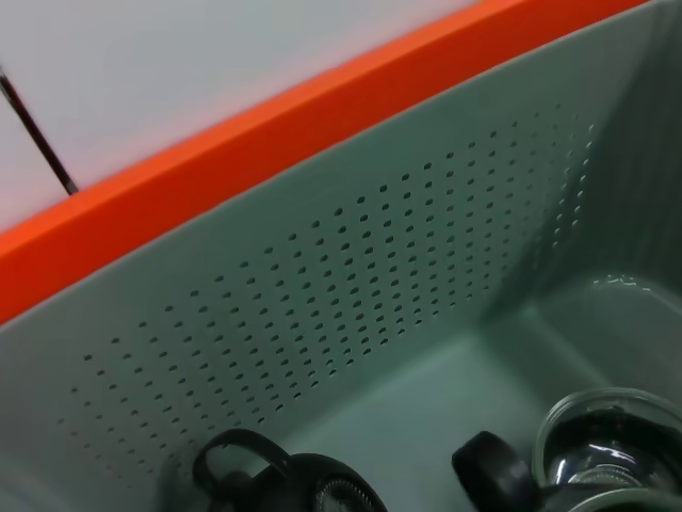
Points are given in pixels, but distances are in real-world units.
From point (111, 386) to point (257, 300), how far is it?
0.061 m

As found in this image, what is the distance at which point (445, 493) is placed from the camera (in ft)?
1.005

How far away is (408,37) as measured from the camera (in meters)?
0.214

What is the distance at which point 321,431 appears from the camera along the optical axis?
0.336 metres

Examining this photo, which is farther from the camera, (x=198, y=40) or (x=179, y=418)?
(x=179, y=418)

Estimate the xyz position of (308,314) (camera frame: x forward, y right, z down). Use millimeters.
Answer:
(274, -11, 23)

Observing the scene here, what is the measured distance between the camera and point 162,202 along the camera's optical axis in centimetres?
19.8

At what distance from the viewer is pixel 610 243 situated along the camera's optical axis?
0.335 m

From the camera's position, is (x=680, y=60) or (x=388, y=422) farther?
(x=388, y=422)

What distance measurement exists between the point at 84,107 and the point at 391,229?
129mm

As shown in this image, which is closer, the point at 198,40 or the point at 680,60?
the point at 198,40

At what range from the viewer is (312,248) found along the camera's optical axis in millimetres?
246

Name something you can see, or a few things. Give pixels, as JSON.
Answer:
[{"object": "clear glass cup", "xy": [609, 448]}]

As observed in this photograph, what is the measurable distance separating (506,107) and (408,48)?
0.055m

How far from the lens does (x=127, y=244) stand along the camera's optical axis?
0.660 ft

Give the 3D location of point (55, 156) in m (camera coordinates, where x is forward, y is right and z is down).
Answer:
(0.182, -0.077, -0.029)

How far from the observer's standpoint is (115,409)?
0.251 meters

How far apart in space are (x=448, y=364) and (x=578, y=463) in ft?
0.266
